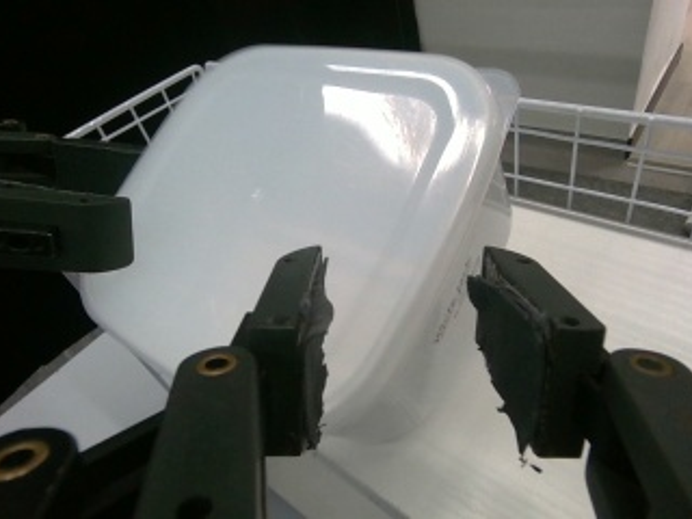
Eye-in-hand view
The real-world distance between point (597, 76) and point (610, 68) is approximately four centimetres.
Relative to the camera, point (610, 68) sits at a depth of one hundred thirty-eight centimetres.
Point (117, 392) has a depth from the camera of forty-six centimetres.
Between point (16, 132) and point (554, 377), the lens is nearest to point (554, 377).
Out of point (546, 429) and point (44, 206), closest to the camera is point (546, 429).
Seen from the camera, point (597, 76) lies at a depth of one hundred forty-one centimetres.
